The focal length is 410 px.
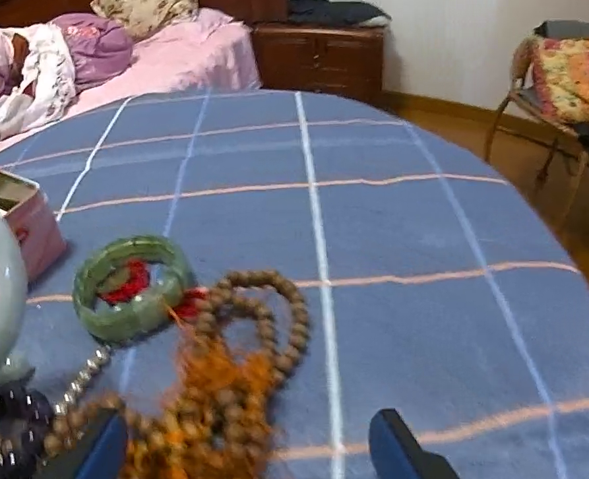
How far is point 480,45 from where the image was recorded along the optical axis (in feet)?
5.50

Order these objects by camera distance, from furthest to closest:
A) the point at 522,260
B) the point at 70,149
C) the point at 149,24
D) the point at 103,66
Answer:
the point at 149,24 > the point at 103,66 > the point at 70,149 > the point at 522,260

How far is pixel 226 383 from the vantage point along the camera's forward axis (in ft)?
0.45

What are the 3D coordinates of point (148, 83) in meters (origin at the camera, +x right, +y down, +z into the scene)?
(-0.377, -0.440, 0.999)

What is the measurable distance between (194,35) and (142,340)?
1.49 metres

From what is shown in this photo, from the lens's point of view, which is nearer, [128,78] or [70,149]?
[70,149]

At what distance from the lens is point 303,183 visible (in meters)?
0.27

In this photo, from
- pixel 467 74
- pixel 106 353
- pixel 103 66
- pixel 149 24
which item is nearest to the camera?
pixel 106 353

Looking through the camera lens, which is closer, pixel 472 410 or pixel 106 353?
pixel 472 410

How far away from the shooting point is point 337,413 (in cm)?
14.6

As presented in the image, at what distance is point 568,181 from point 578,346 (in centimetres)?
169.3

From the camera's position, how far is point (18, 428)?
134 mm

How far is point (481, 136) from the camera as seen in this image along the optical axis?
1.76 m

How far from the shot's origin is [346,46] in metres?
1.47

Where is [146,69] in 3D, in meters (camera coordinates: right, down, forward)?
(-0.433, -0.543, 1.118)

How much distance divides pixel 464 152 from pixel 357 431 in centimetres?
24.4

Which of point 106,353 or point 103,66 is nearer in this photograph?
point 106,353

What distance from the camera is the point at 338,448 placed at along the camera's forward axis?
134mm

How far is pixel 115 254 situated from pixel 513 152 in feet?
6.09

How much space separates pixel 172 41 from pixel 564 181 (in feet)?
5.45

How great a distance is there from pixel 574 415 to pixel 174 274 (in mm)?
196

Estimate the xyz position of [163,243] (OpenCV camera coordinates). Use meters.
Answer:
(-0.070, 0.001, 0.211)

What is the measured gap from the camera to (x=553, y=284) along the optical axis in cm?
19.3
